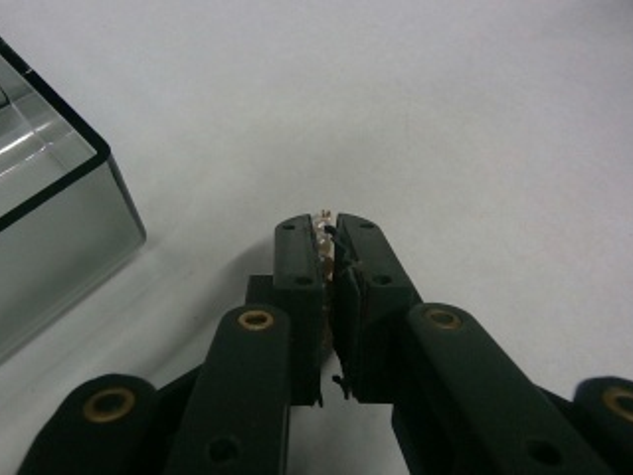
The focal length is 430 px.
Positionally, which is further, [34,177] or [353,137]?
[353,137]

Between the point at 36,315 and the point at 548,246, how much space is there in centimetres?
13.4

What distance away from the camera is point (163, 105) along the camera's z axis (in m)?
0.131

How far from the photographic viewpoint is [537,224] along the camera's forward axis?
0.130 metres

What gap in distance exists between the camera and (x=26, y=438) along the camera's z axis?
0.289 feet

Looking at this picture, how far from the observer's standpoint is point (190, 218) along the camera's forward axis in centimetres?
11.6

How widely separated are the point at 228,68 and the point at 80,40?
0.051 meters

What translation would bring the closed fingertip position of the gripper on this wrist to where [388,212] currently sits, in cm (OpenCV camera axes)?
(2.0, -1.5, 1.1)

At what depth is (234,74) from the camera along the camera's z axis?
14.0 cm

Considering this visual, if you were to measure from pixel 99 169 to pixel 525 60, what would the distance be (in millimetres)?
153

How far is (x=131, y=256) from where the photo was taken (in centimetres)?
10.8

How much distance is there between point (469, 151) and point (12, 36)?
155 millimetres

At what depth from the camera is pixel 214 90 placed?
13.6 cm

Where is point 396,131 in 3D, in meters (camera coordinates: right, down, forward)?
(0.025, -0.034, 0.138)

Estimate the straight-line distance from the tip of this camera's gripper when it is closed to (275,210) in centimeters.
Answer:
2.1

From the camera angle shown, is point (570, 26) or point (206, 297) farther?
point (570, 26)

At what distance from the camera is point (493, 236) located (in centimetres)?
12.7

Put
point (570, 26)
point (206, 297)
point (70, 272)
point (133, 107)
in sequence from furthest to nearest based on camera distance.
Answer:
point (570, 26) > point (133, 107) > point (206, 297) > point (70, 272)

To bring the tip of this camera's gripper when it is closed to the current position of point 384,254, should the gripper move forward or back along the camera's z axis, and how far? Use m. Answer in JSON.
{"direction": "back", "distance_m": 0.032}

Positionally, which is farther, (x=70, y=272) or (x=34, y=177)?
(x=34, y=177)

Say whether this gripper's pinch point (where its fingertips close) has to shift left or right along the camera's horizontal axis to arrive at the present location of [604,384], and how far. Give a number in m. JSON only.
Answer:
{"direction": "right", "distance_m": 0.036}

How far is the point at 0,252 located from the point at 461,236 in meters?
0.110

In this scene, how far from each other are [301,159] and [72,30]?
0.092 m

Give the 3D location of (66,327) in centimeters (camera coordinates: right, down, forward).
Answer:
(-6.1, 2.2, 9.9)

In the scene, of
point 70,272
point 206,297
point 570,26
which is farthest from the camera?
point 570,26

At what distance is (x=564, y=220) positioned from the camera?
0.132 metres

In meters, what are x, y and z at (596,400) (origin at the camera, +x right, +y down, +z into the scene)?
(0.034, 0.020, 0.055)
